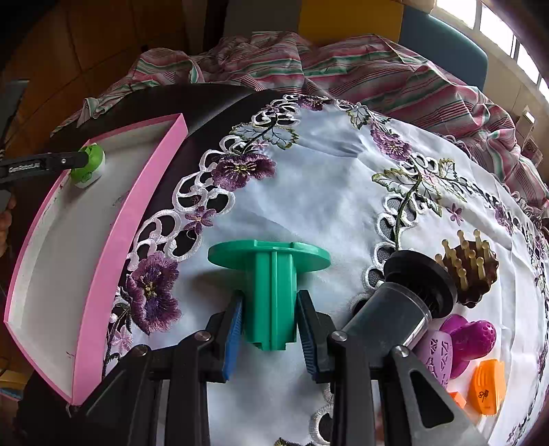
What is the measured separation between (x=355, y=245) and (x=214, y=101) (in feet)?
1.06

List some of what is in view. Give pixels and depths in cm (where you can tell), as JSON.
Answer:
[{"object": "brown bristle brush", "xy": [469, 267]}, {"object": "embroidered white cloth", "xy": [325, 191], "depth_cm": 18.1}, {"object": "teal plastic spool", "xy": [271, 274], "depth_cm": 10.6}, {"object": "green gadget", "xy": [90, 164]}, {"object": "box", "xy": [137, 220], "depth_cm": 15.3}, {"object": "black cap", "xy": [441, 287], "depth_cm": 8.6}]

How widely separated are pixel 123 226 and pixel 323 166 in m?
0.19

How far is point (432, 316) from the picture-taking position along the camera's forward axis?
90 millimetres

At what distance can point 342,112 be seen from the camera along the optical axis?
0.26 m

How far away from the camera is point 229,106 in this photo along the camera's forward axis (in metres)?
0.27

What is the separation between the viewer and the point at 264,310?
0.323 feet

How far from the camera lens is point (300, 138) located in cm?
22.1

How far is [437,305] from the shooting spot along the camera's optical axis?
8.8cm

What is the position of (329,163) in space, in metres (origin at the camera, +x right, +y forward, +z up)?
(0.061, 0.199, 0.078)

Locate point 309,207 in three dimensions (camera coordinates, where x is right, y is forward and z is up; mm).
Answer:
(33, 172, 27)

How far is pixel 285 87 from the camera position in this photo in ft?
1.33

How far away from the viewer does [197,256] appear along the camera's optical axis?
148 millimetres

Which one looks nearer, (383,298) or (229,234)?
(383,298)

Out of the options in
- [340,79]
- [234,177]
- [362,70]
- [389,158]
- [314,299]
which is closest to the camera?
[314,299]

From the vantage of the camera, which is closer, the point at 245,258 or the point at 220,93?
the point at 245,258

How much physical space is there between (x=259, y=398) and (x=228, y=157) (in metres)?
0.21
